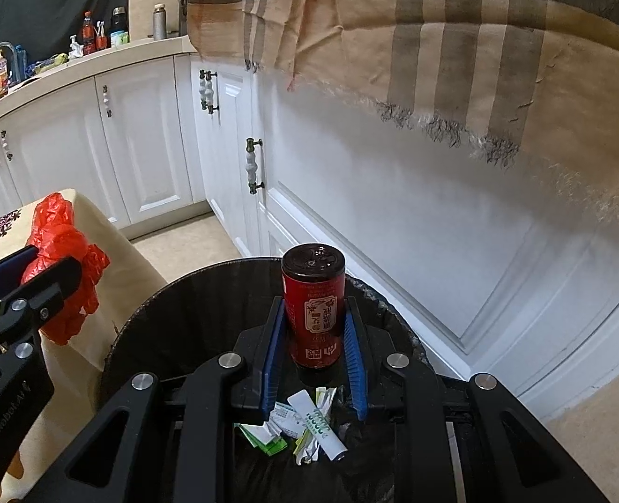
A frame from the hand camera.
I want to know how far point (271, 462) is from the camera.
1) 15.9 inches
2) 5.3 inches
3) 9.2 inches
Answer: 3
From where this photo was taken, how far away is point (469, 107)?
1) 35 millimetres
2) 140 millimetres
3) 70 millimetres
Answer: 2
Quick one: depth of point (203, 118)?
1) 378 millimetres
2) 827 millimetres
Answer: 2
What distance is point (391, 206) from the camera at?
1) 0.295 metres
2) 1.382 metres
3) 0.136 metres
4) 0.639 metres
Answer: 1
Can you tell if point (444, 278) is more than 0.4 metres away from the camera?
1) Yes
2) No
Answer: 2
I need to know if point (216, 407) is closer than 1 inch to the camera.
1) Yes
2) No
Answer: 2
